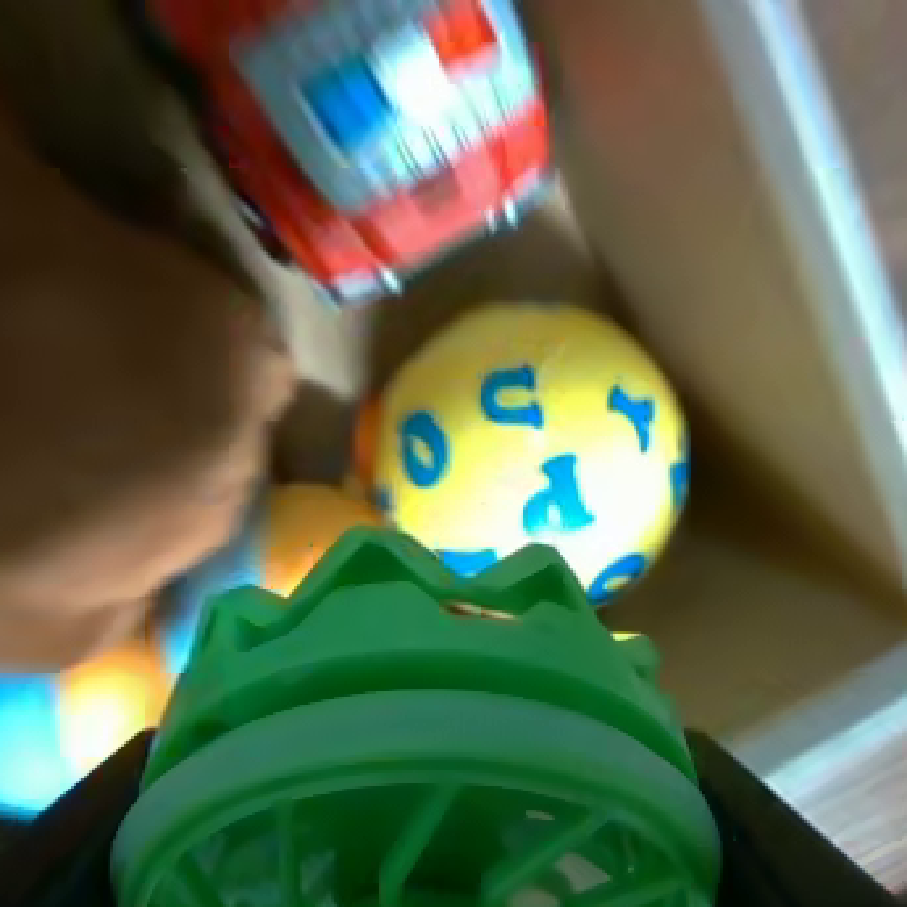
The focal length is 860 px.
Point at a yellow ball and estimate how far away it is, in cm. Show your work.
Position in the image: (534, 432)
Edge pixels: (379, 412), (688, 475)
Size in pixels = √((688 − 379)² + (475 − 412)²) = 315 px
Physical size ≈ 5.9 cm
Depth = focal length × physical size / size in pixels = 860 × 5.9 / 315 = 16.1 cm
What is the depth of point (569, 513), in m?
0.151
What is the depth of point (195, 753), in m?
0.066
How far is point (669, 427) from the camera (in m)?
0.159
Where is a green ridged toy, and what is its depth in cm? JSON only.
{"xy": [482, 724], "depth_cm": 6.1}
